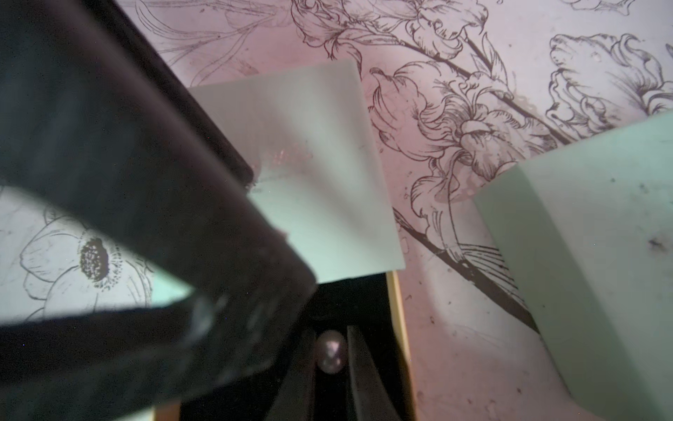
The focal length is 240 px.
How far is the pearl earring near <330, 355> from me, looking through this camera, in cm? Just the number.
9
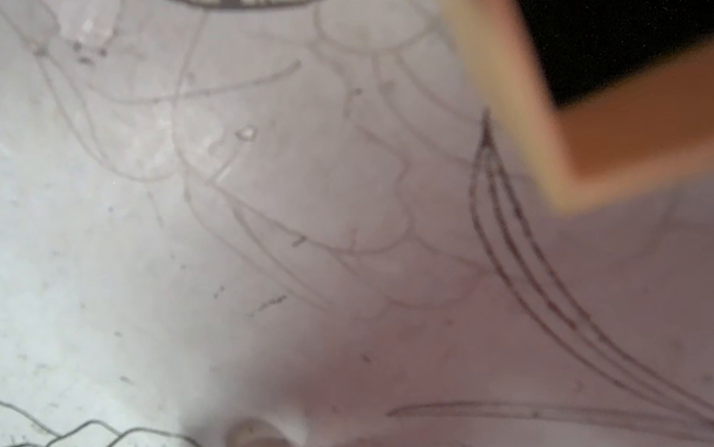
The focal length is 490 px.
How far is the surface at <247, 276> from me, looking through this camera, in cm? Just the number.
8
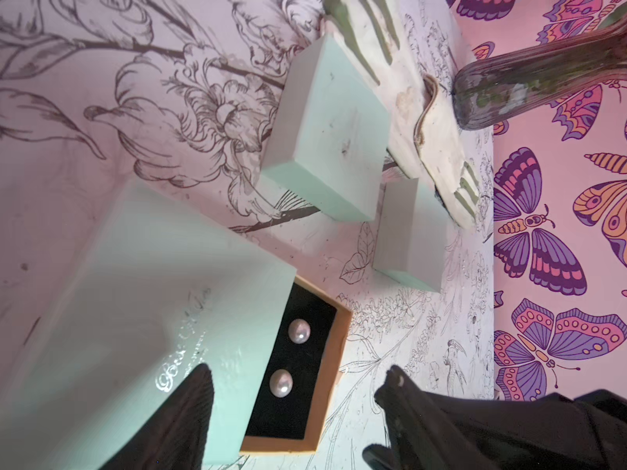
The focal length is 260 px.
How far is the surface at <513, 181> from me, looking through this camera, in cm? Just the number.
67
